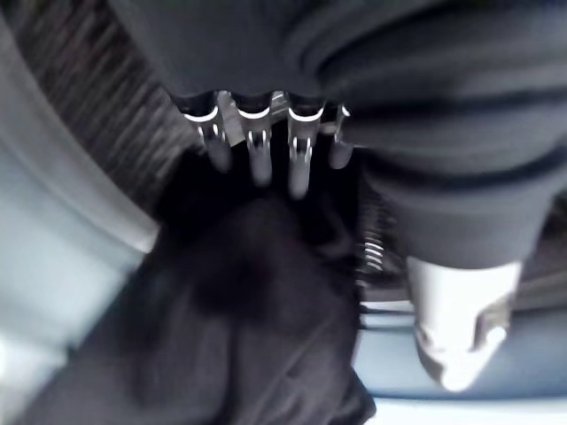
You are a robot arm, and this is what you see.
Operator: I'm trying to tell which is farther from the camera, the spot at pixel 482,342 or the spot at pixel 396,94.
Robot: the spot at pixel 482,342
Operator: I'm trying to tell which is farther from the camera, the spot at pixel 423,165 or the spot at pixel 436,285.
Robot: the spot at pixel 436,285
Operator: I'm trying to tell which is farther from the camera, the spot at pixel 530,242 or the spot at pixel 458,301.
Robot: the spot at pixel 458,301
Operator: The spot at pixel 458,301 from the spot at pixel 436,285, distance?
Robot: ~0.4in
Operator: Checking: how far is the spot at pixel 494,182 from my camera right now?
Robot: ~2.7in
